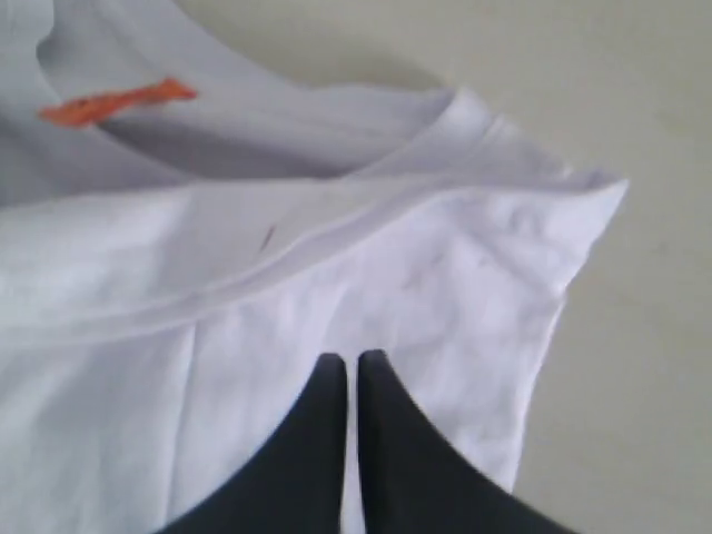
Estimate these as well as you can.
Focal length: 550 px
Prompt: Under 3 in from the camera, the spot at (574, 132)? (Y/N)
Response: N

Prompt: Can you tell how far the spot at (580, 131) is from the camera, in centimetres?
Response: ~20.3 cm

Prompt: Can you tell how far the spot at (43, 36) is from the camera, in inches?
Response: ~8.2 in

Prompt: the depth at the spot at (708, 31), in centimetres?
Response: ~20.7 cm

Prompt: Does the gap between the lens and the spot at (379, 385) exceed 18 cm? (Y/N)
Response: N

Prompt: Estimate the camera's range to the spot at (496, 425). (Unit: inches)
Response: ~7.4 in

